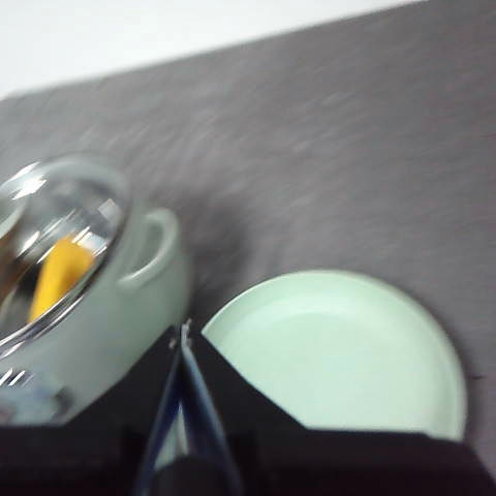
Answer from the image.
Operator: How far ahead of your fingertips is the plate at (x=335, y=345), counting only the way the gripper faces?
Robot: 201 millimetres.
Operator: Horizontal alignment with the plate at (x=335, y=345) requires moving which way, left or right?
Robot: Right.
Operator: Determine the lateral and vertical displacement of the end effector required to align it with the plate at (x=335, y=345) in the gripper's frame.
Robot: 122 millimetres to the right, 135 millimetres down.
